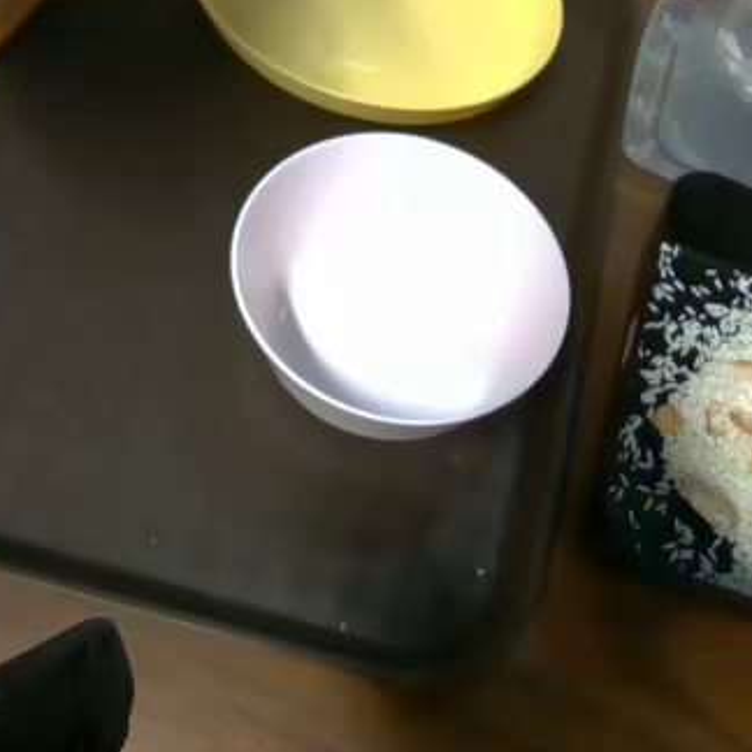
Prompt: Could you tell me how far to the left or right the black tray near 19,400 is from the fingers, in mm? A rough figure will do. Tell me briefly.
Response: Close to 162 mm left.

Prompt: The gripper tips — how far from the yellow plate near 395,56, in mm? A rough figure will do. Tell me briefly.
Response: Roughly 341 mm.

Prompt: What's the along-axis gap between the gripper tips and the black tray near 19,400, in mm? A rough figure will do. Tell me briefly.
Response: 162 mm or so.

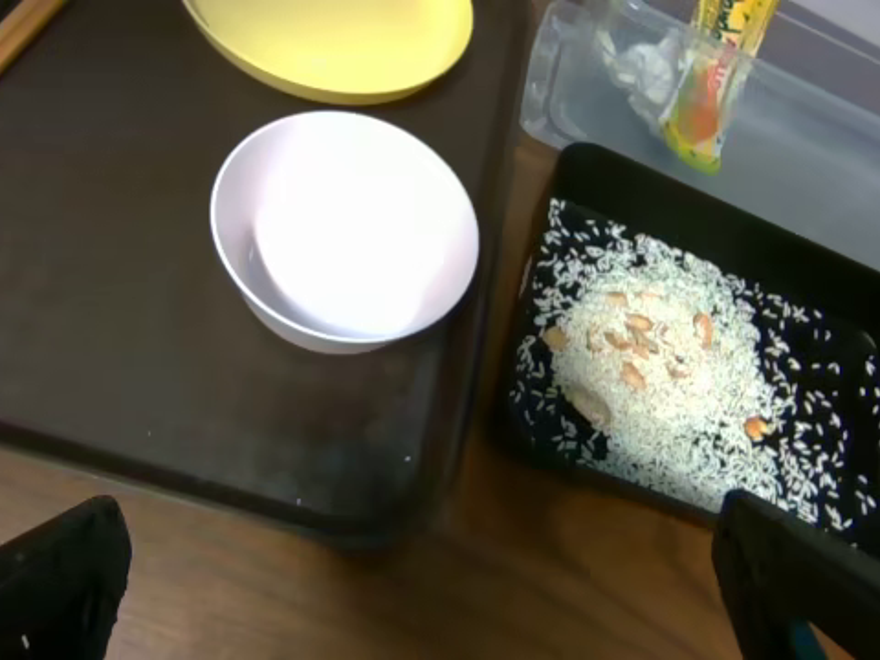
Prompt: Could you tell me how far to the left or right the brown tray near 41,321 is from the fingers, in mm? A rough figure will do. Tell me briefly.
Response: Close to 162 mm left.

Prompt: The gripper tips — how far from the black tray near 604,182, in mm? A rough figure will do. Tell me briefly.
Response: Roughly 313 mm.

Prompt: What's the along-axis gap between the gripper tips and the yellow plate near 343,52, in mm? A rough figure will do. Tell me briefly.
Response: 330 mm or so.

